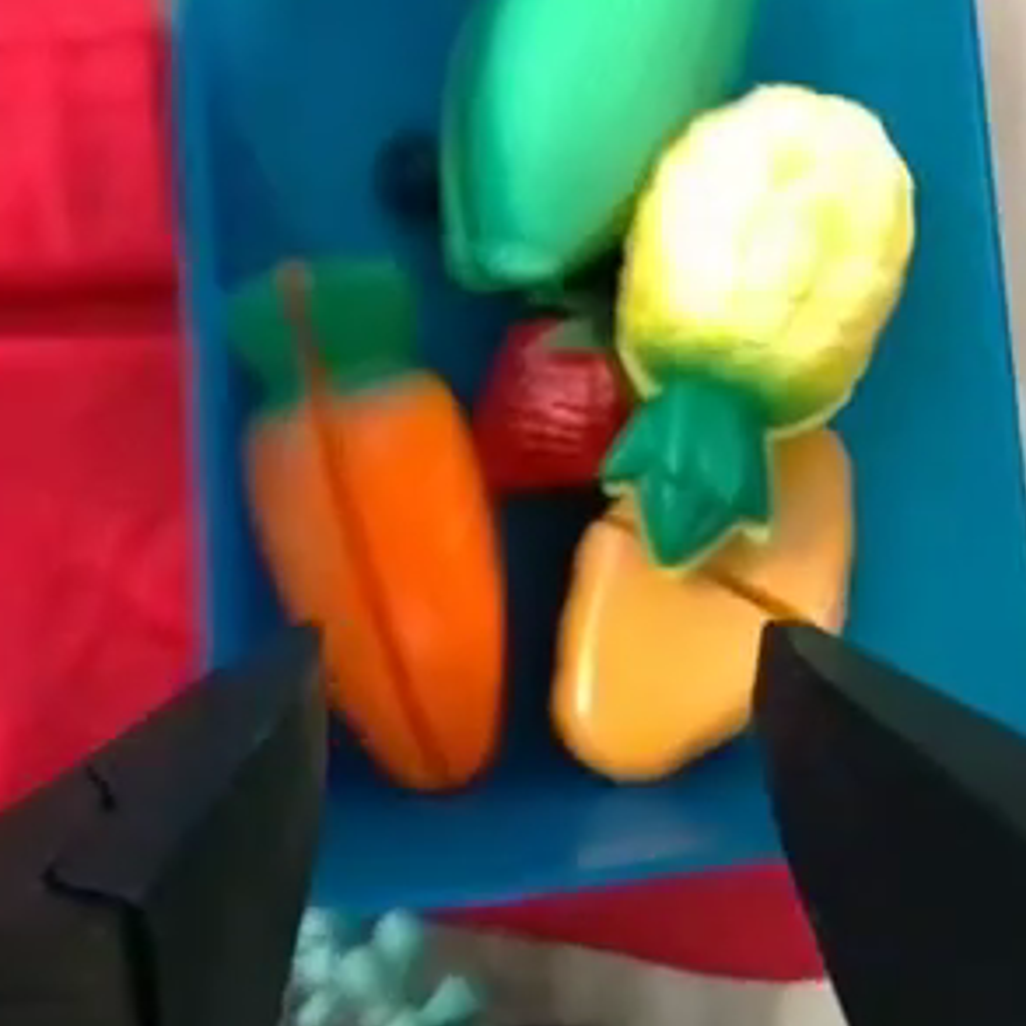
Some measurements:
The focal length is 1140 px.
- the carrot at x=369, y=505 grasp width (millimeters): 38
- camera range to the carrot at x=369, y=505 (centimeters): 18
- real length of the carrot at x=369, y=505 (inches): 4
